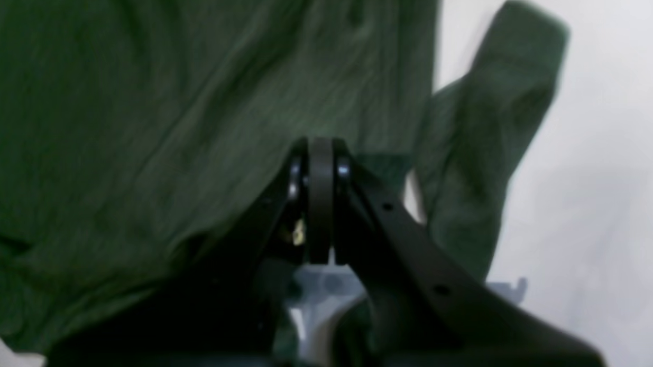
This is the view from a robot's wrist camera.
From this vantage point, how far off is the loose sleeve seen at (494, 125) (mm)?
Its depth is about 129 mm.
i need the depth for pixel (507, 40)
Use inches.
It's roughly 4.9 in from the lens.
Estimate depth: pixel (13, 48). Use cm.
13.7 cm.
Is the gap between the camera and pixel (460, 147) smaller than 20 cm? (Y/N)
Y.
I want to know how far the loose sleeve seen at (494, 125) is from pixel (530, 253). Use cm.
The distance is about 7.1 cm.
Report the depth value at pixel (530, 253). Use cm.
The camera is 14.9 cm from pixel (530, 253).
